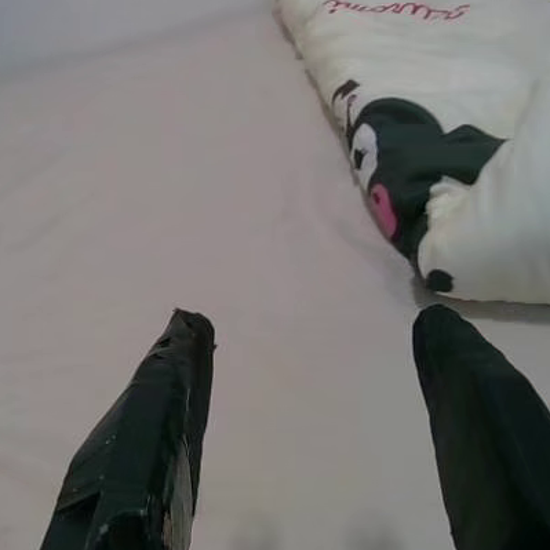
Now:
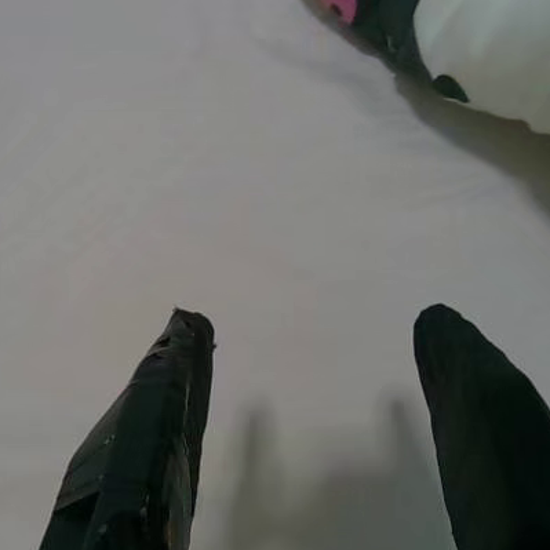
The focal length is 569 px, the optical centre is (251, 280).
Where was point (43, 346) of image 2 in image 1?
[90, 398]
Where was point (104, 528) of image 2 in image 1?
on the gripper
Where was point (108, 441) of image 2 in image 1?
on the gripper
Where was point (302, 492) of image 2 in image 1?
[232, 546]
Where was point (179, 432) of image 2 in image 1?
on the gripper
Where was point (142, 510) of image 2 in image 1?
on the gripper
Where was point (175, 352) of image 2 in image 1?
on the gripper
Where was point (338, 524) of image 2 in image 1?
out of view
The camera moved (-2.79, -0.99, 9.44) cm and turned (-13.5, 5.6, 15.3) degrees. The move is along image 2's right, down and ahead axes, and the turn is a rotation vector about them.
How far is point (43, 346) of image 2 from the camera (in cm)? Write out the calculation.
In image 1: (90, 398)
Lens distortion: small
With the camera's turn undone = (90, 398) rotated by (13.5, -5.6, -15.3) degrees = (54, 311)
Disparity in y = 311 - 346 = -35 px
Pixels from centre = 311 - 280 = 31 px
Depth = (focal length · move down - pixels from centre · move ahead) / disparity = (569 · (-0.99) - 31 · 9.44) / (-35) = (-563.31 - 292.64) / (-35) = -855.95 / (-35) = 24.5 cm
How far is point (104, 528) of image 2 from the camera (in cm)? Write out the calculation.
In image 1: it moves with the camera, so can't triangulate
Estimated depth ≈ 6.0 cm
